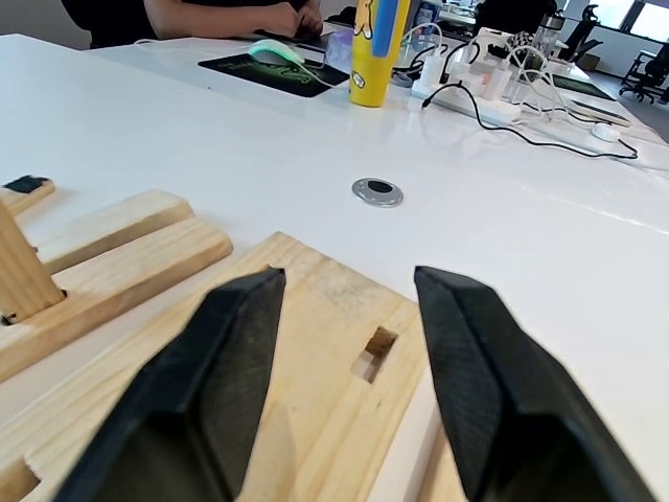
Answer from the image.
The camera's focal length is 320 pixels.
**Question:** how far apart the spot at pixel 113,264 and the seat board at 315,345
A. 8.5cm B. 12.2cm C. 6.0cm
**Answer:** B. 12.2cm

**Question:** What distance is the seat board at 315,345 from the camera at?
A. 15.4cm B. 5.9cm C. 9.5cm D. 3.6cm
**Answer:** A. 15.4cm

**Question:** If you measured straight from the spot at pixel 105,337 to the spot at pixel 629,229 with a ruler, what would you get?
A. 45.8cm B. 99.3cm
**Answer:** A. 45.8cm

**Question:** Give me the range from the camera to the spot at pixel 44,322.
A. 7.3cm B. 14.6cm C. 3.7cm D. 29.2cm
**Answer:** B. 14.6cm

**Question:** What's the distance to the spot at pixel 629,229 from the camera position?
A. 70.0cm B. 32.8cm
**Answer:** B. 32.8cm

**Question:** Tell me the distance from the camera to the spot at pixel 55,180.
A. 5.5cm B. 25.0cm C. 11.8cm
**Answer:** B. 25.0cm

**Question:** From the camera, how far is the spot at pixel 606,152?
A. 49.1cm B. 153.2cm C. 86.8cm D. 27.8cm
**Answer:** A. 49.1cm

